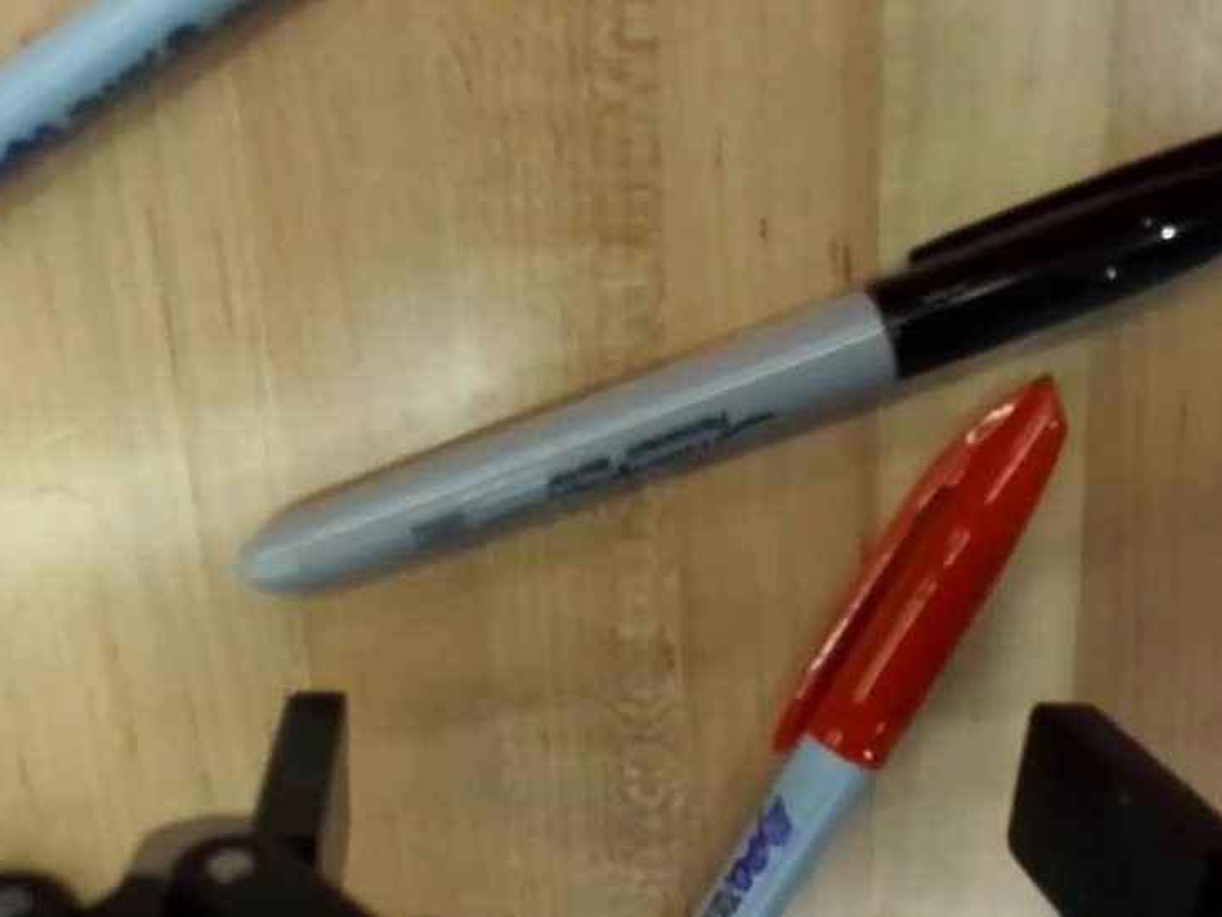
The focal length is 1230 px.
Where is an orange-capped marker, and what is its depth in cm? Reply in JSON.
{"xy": [964, 518], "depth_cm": 15.5}
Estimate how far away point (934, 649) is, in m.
0.159
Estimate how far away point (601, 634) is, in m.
0.170
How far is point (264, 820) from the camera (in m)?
0.124
